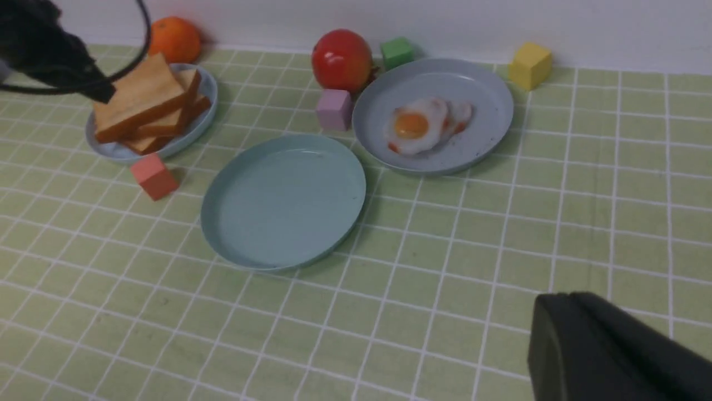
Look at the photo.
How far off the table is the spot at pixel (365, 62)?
46mm
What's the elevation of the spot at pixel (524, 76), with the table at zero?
19mm
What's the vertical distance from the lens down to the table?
428mm
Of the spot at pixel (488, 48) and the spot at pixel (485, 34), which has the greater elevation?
the spot at pixel (485, 34)
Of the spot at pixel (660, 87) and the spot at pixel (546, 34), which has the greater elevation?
the spot at pixel (546, 34)
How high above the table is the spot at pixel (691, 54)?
23mm
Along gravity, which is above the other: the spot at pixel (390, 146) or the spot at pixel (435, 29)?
the spot at pixel (435, 29)
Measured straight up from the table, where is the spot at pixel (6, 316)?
0mm
